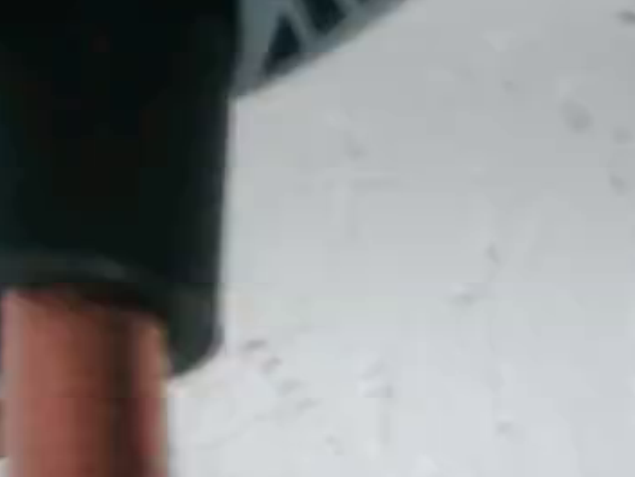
<question>Find the depth of the spot at pixel <80, 67>. Answer in centimetres. Roughly is fine.</question>
<answer>Its depth is about 9 cm.</answer>
<question>If I drew a straight line from the black sleeve at <94, 83> to the spot at pixel <101, 265>, how long would it be? Answer in centimetres. Roughly is fine.</question>
<answer>The distance is about 2 cm.</answer>
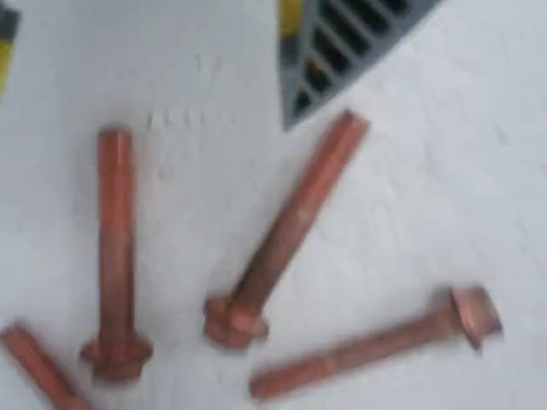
<question>Find the depth of the spot at pixel <283, 360>. Answer in centimetres. Roughly is fine.</question>
<answer>Its depth is about 18 cm.</answer>
<question>If I drew a straight line from the spot at pixel <219, 284> to the spot at pixel <283, 360>, how long would it be? Answer in centimetres. Roughly is fine.</question>
<answer>The distance is about 5 cm.</answer>
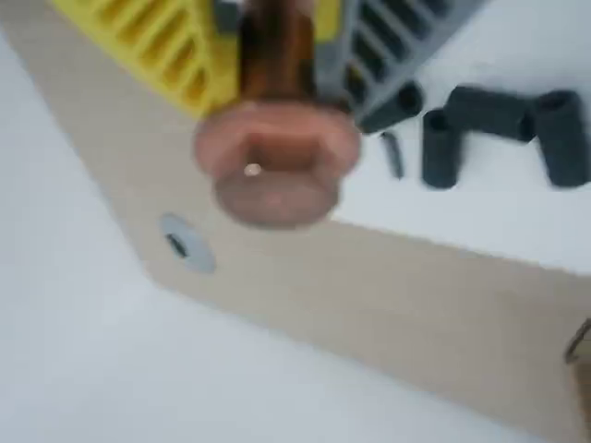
<question>Find the depth of the spot at pixel <180, 83>. Answer in centimetres. Roughly is fine.</question>
<answer>Its depth is about 9 cm.</answer>
<question>If I drew a straight line from the spot at pixel <185, 82> to the spot at pixel <288, 63>, how long would it be? Answer in centimetres. Roughly is fine.</question>
<answer>The distance is about 2 cm.</answer>
